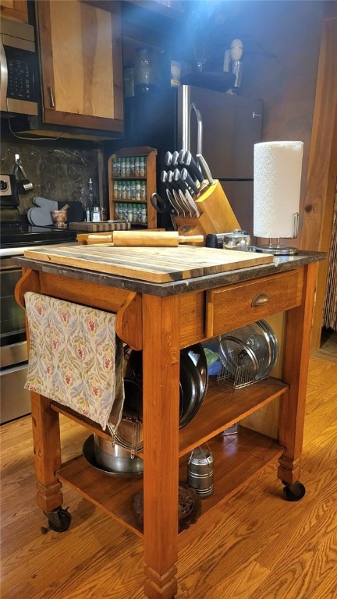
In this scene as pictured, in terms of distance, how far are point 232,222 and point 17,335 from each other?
3.92 feet

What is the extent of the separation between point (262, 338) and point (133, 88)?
1952mm

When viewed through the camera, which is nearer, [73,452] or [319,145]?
[73,452]

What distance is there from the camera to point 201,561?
4.33 feet

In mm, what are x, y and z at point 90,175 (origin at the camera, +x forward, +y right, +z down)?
(3043, -526, -843)

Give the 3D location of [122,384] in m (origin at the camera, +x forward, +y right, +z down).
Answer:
(1.07, -0.11, 0.20)

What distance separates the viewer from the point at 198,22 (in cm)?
288

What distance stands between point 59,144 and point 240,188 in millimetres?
1180

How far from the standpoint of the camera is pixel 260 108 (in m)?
3.00

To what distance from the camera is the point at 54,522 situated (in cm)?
143

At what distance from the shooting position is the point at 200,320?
1.04 metres

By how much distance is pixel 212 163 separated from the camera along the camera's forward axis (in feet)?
8.79

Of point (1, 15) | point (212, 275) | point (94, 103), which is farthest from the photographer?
point (94, 103)

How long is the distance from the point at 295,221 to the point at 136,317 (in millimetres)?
713

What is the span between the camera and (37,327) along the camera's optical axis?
1.25m

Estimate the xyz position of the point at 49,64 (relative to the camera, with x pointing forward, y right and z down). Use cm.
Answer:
(232, -61, -121)

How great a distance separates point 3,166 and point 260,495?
216 centimetres

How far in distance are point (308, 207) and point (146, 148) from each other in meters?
1.10

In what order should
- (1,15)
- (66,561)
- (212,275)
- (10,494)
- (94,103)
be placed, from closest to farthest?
1. (212,275)
2. (66,561)
3. (10,494)
4. (1,15)
5. (94,103)

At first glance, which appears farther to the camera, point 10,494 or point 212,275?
point 10,494

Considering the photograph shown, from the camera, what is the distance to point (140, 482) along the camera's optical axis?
1373 millimetres

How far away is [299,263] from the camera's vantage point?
1.31m

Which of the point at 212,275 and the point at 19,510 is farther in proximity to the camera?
the point at 19,510
